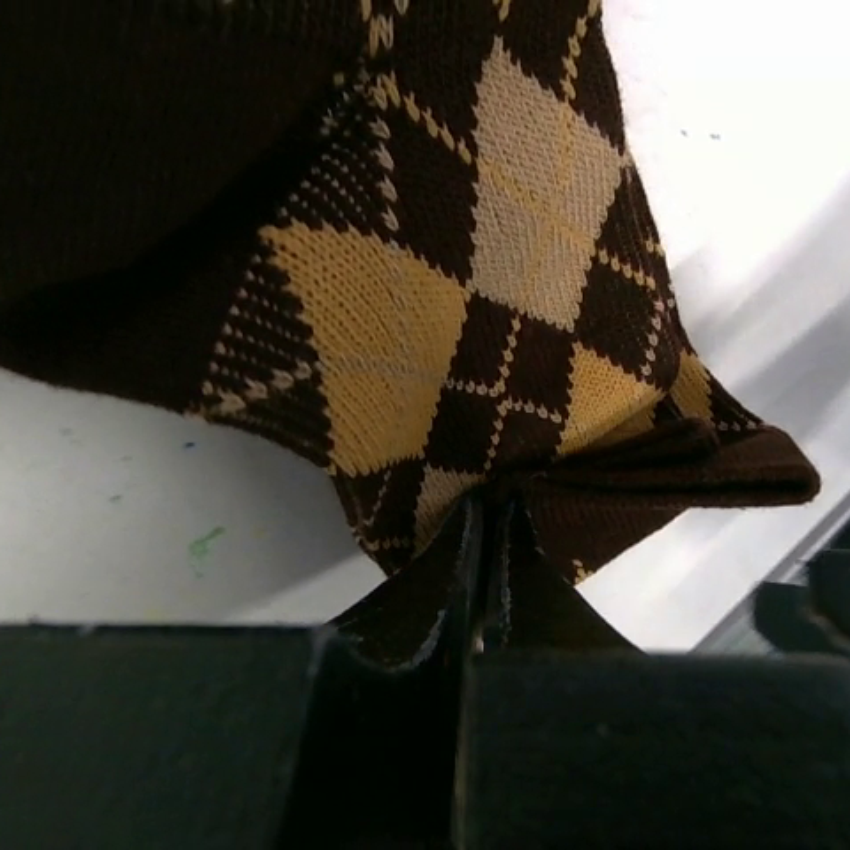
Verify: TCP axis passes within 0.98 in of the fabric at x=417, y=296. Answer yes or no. No.
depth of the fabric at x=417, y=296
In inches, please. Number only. 4.1
